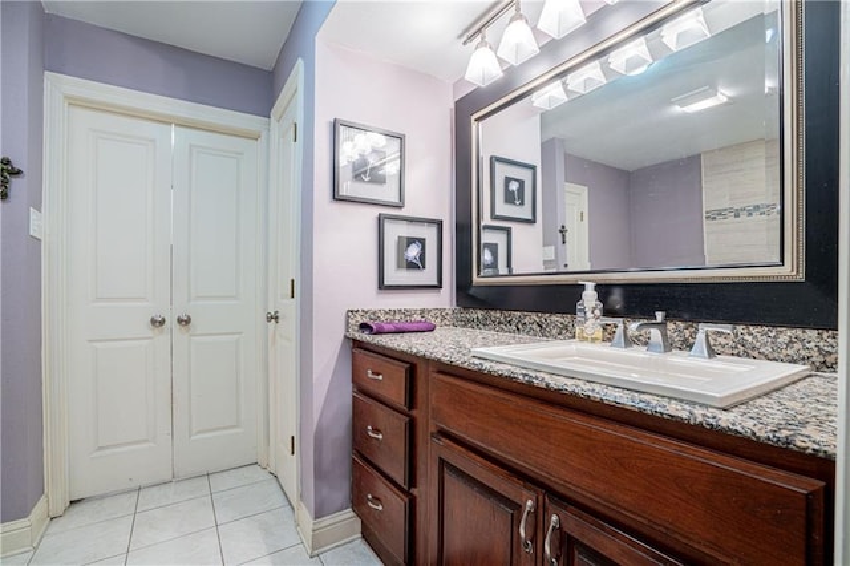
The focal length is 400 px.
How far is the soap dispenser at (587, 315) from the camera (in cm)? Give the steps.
Endpoints: (589, 281), (589, 341)
True span ≈ 19.1 cm
Span in the image = 341 - 281 = 60 px
Distance from the camera = focal length · true span / span in the image = 400 · 19.1 / 60 = 127.3 cm
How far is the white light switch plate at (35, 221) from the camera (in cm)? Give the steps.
Endpoints: (35, 208), (35, 238)
True span ≈ 12.9 cm
Span in the image = 238 - 208 = 30 px
Distance from the camera = focal length · true span / span in the image = 400 · 12.9 / 30 = 172.0 cm
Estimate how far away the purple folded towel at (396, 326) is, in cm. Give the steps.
Endpoints: (358, 328), (436, 326)
True span ≈ 30.9 cm
Span in the image = √((436 - 358)² + (328 - 326)²) = 78 px
Distance from the camera = focal length · true span / span in the image = 400 · 30.9 / 78 = 158.5 cm
